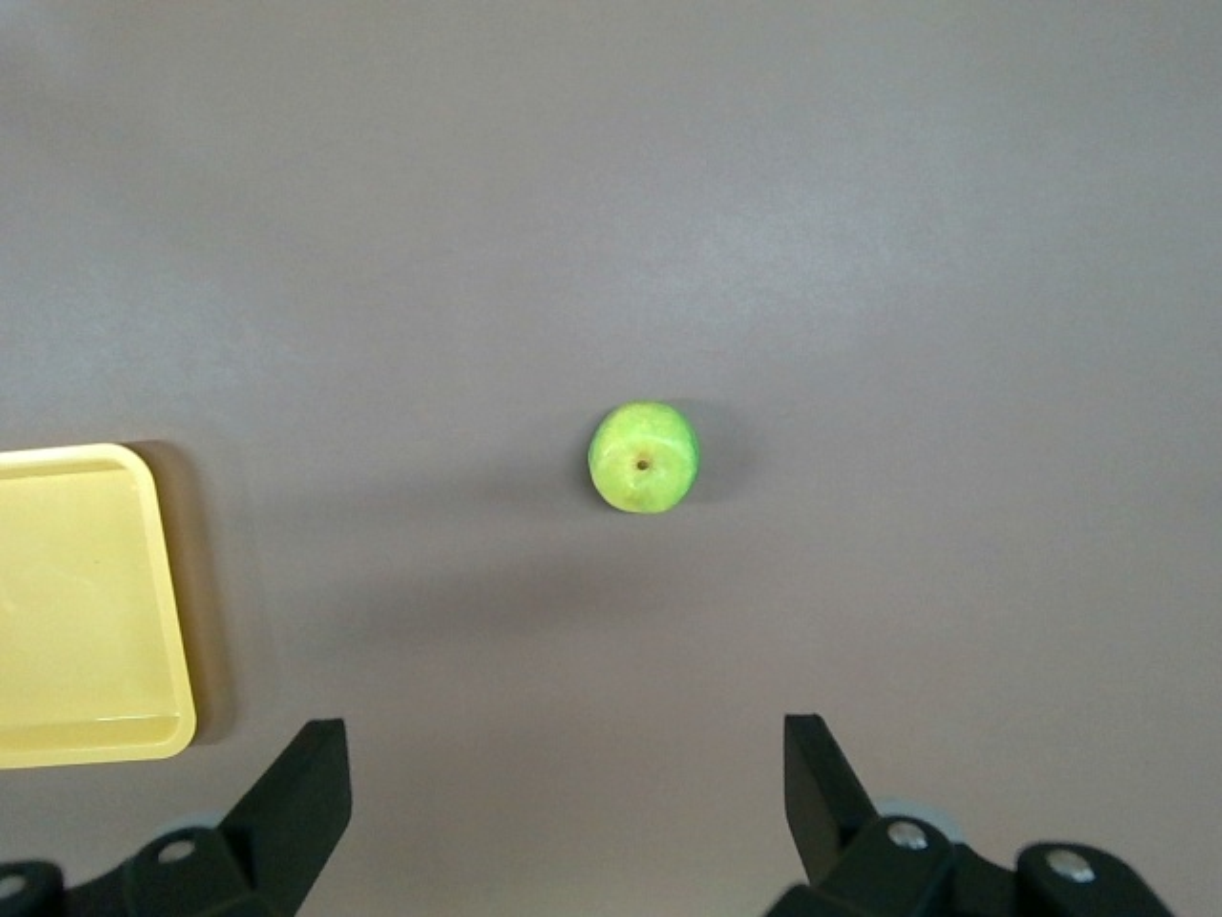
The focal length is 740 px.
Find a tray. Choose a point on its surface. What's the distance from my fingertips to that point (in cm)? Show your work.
Where the fingertips would meet: pixel (567, 730), depth ≈ 16.4 cm
Tray: pixel (79, 610), depth ≈ 61.9 cm
Ahead = object depth − fingertip depth = 61.9 − 16.4 = 45.5 cm
Right of the fingertips ≈ -44.3 cm
Down from the fingertips ≈ 6.6 cm
Total distance = √(ahead² + right² + down²) = √(45.5² + (-44.3)² + 6.6²) = 63.8 cm
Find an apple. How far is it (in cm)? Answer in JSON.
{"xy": [646, 455], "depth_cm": 51.2}
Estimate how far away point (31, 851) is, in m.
0.66
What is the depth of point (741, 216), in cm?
54.5
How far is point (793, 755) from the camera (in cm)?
14.8
